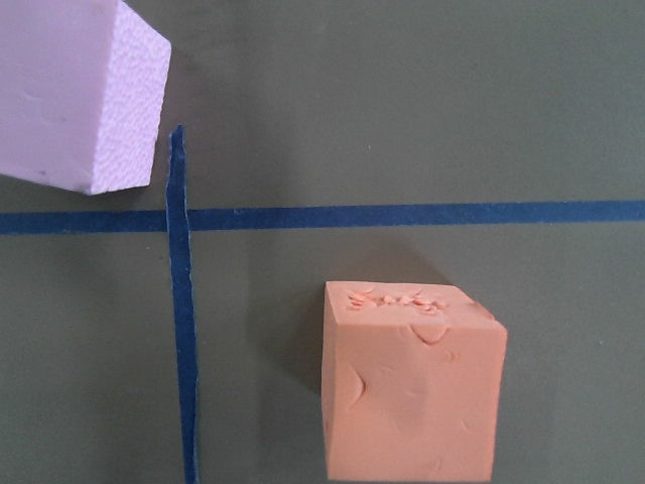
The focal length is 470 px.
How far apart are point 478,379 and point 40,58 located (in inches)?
6.84

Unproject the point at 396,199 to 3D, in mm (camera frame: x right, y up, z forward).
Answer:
(34, 20, 213)

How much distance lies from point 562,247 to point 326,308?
0.381ft

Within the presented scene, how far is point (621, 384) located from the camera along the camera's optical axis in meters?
0.233

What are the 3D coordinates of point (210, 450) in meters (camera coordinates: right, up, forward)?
(-0.054, -0.100, 0.226)

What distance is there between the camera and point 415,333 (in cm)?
16.1

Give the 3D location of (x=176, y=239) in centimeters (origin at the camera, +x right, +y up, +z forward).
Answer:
(-6.5, 0.2, 21.0)

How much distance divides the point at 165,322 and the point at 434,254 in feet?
0.421

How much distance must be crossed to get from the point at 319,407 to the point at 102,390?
103 millimetres

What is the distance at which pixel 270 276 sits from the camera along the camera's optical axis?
215 mm

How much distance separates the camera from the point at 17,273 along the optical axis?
208 mm

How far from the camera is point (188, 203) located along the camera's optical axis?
20.8 centimetres

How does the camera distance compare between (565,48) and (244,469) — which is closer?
(565,48)

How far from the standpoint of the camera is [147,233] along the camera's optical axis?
20.9 centimetres

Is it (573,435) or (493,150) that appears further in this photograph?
(573,435)

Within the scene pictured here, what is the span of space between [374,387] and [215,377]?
9.2 cm

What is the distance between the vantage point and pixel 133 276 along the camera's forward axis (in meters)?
0.211

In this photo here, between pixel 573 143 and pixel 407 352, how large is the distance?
0.425ft

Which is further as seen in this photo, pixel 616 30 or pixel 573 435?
pixel 573 435

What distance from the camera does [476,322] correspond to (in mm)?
167

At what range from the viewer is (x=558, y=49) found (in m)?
0.205
